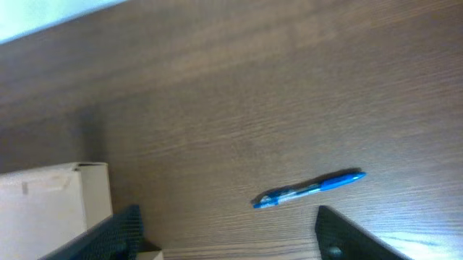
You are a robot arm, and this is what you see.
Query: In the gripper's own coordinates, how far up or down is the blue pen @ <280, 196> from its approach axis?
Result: down 135 millimeters
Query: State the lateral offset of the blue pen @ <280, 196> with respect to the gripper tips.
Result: right 65 millimeters
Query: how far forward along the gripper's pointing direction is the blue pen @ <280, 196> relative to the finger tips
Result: about 170 millimeters
